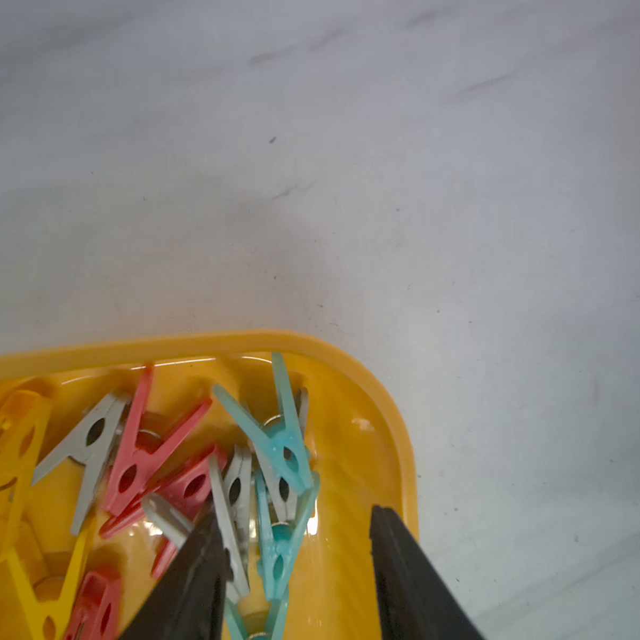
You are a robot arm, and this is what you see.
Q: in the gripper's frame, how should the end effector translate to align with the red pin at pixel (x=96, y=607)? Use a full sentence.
The alignment correction needed for the red pin at pixel (x=96, y=607) in the tool frame is 8 cm left and 7 cm down.
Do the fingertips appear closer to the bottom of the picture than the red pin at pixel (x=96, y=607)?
No.
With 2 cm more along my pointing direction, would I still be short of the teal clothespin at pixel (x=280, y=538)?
Yes.
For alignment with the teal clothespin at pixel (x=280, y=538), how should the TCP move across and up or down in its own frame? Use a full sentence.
To face the teal clothespin at pixel (x=280, y=538) head-on, the hand should translate 0 cm left and 6 cm down.
